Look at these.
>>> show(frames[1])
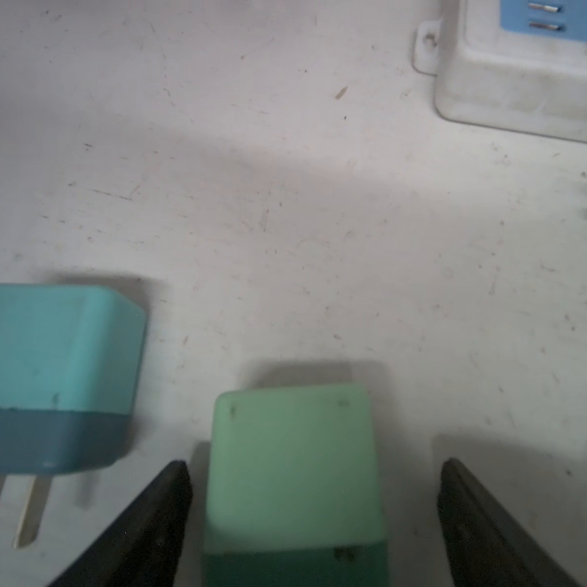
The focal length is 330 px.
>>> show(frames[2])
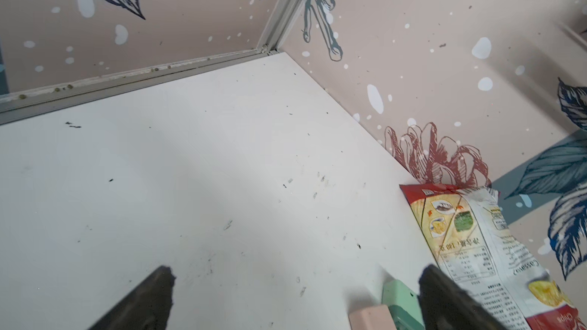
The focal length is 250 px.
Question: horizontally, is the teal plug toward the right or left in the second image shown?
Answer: Right.

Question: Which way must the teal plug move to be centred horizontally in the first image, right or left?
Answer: Right.

